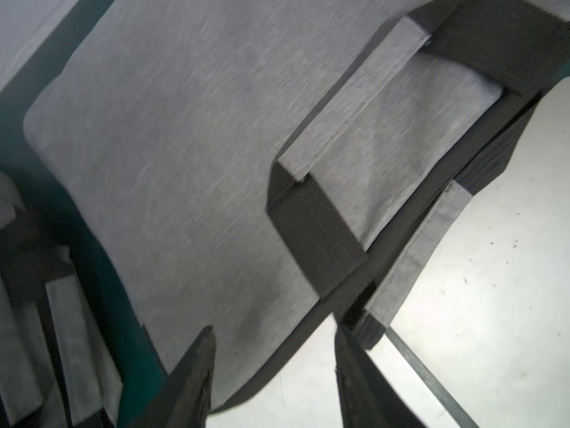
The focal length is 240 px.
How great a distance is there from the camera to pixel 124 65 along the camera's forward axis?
0.173 m

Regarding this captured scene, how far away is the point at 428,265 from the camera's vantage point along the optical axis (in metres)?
0.175

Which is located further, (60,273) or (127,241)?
(60,273)

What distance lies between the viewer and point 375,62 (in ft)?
0.427

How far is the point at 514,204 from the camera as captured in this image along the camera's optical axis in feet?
0.568

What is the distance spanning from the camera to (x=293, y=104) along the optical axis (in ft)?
0.464

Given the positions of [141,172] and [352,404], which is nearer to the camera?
[352,404]

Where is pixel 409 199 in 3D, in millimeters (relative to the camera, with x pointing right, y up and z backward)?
(69, 8, -137)

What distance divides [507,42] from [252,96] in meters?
0.130

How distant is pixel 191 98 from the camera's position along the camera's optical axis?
0.522 ft

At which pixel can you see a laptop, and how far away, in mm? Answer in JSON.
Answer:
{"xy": [491, 258], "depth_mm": 172}

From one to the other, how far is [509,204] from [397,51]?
0.428 feet

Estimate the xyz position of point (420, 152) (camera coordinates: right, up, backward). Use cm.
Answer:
(7.2, 3.1, -13.1)

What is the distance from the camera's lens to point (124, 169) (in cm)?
16.6

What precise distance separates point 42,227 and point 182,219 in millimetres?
155

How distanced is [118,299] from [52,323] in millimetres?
44

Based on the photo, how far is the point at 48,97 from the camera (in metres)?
0.186

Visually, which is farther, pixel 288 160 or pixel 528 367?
pixel 528 367
